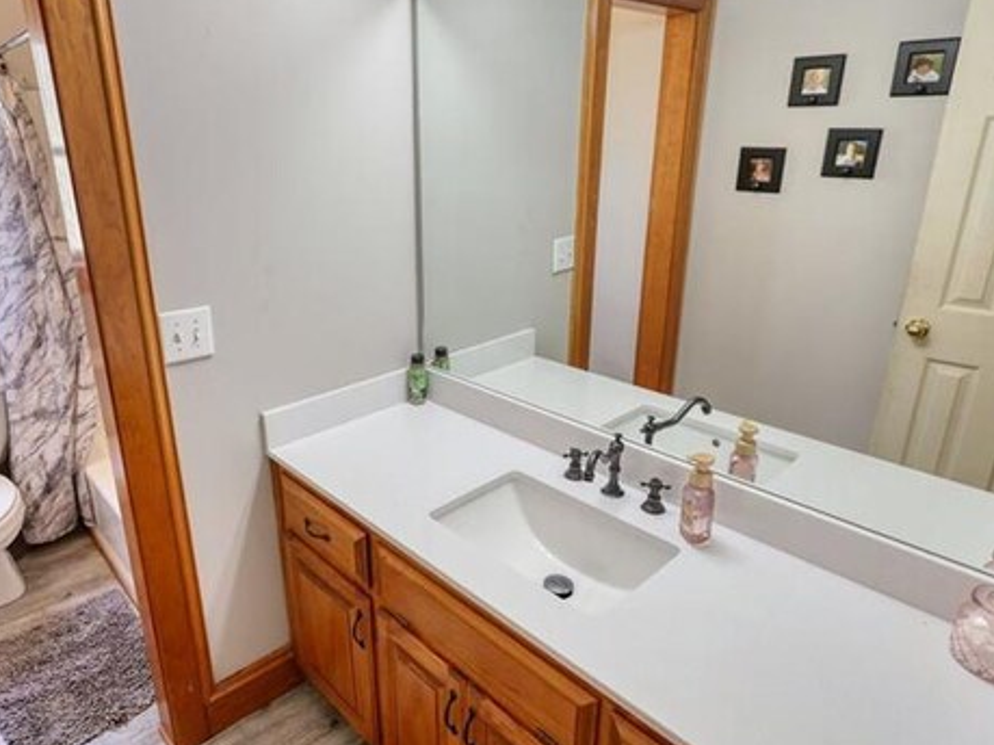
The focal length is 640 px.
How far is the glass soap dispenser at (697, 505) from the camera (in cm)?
124.8
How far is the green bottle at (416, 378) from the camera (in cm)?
193.8
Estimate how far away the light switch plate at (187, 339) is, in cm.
149.6
